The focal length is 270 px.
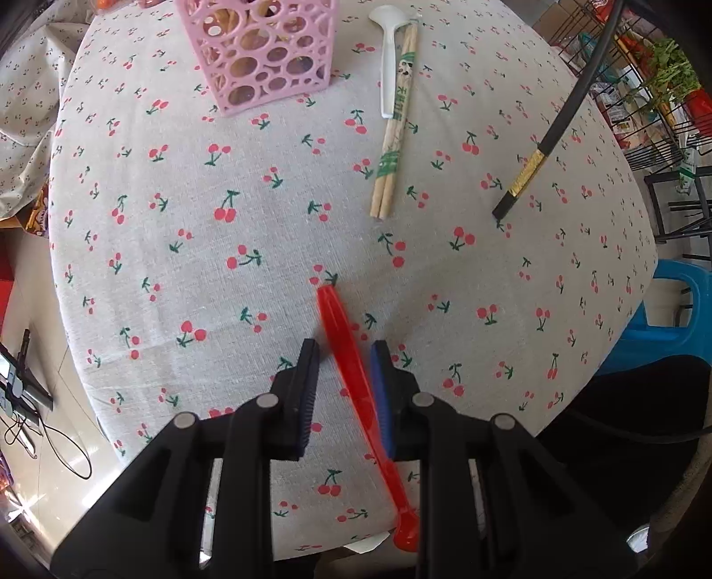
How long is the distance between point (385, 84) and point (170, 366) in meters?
0.207

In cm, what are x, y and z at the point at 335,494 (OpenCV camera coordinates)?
(-0.4, 11.6, 11.5)

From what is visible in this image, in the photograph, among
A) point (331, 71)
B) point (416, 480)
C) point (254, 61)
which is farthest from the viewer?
point (331, 71)

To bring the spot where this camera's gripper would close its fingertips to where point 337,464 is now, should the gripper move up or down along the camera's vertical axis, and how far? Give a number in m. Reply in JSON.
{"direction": "down", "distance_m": 0.060}

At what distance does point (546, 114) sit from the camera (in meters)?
0.161

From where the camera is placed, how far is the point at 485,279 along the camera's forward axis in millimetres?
138

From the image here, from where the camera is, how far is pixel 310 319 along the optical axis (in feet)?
0.412

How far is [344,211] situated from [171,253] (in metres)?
0.091

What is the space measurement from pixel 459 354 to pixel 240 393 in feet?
0.371

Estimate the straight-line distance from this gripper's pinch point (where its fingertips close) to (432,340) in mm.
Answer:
45

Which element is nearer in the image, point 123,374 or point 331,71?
point 123,374

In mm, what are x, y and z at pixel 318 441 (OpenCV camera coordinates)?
(-13, 80, 119)

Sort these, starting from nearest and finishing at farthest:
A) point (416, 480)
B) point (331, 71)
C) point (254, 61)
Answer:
point (254, 61) < point (416, 480) < point (331, 71)

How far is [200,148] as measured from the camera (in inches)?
4.97

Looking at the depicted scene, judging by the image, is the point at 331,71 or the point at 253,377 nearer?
the point at 253,377

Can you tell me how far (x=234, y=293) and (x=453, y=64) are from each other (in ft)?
0.742

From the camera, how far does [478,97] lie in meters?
0.152

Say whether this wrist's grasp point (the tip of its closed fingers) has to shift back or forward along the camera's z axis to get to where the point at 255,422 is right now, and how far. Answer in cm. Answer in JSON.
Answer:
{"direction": "back", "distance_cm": 6.5}

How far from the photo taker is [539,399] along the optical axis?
0.131m

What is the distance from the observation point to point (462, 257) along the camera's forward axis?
0.137 meters

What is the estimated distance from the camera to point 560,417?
5.15 inches

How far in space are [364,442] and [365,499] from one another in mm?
40

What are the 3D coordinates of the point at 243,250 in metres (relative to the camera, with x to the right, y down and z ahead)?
(-0.048, -0.014, 0.125)

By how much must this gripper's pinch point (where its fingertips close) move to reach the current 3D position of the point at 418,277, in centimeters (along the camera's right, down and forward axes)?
(3.8, -3.6, 0.3)

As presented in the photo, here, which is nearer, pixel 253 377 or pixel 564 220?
pixel 253 377

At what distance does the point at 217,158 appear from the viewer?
0.127 metres
